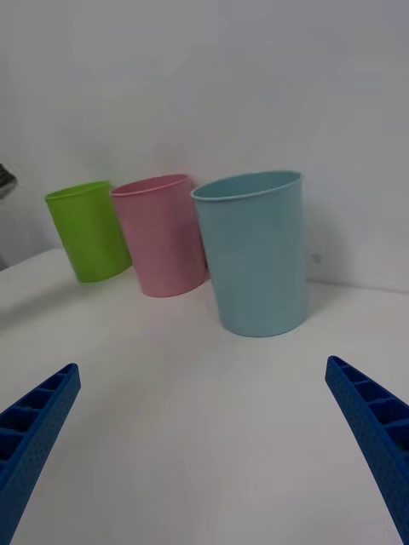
Query: depth of the spot at x=285, y=167
Tell me briefly.
Result: Somewhere near 21.3 inches.
Query: please estimate depth for the spot at x=25, y=370
Tell me briefly.
Result: Approximately 21.4 inches.
Query: Which one is closer up, the spot at x=360, y=209 or the spot at x=183, y=419? Answer in a sentence.
Result: That would be the spot at x=183, y=419.
